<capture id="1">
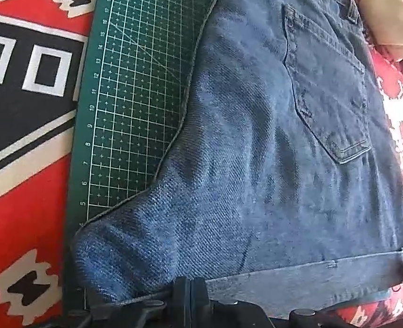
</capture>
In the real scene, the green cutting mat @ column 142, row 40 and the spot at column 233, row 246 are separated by 0.136 m, point to point.
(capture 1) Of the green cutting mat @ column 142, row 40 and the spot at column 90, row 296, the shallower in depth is the spot at column 90, row 296.
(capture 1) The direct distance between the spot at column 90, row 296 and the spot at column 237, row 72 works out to 0.150 m.
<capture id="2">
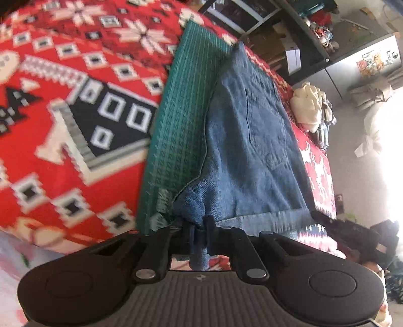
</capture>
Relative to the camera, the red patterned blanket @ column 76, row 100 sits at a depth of 0.150 m.
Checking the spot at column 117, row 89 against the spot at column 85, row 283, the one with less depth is the spot at column 85, row 283.
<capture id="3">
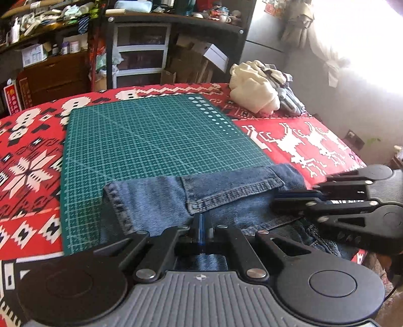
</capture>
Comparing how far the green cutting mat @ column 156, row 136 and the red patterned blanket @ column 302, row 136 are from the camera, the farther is the red patterned blanket.
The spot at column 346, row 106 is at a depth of 1.062 m.
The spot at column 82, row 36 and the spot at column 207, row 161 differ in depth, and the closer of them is the spot at column 207, row 161.
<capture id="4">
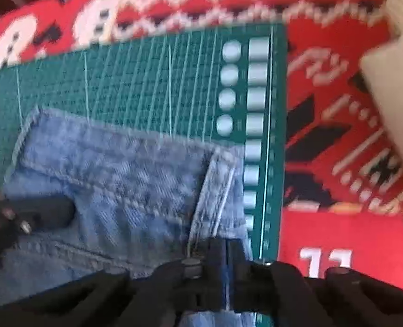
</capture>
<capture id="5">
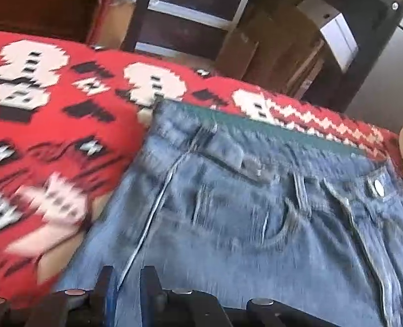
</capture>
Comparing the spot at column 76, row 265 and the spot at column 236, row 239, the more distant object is the spot at column 236, row 239.
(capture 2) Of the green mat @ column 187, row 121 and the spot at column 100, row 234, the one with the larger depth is the green mat @ column 187, row 121.
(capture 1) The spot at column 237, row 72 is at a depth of 0.209 m.
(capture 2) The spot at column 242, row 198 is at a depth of 0.235 m.
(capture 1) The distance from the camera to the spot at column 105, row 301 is 0.131 m.
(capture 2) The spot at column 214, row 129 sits 0.242 m from the camera.
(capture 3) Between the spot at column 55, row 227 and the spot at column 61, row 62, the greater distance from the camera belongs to the spot at column 61, row 62.
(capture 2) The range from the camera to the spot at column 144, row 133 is 0.193 m.
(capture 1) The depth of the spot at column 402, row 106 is 0.442 m.
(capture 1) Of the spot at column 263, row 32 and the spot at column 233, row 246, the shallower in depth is the spot at column 233, row 246.
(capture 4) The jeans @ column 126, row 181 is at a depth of 0.197 m.
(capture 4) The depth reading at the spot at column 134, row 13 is 0.279 m.
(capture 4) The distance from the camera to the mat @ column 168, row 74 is 0.242 m.
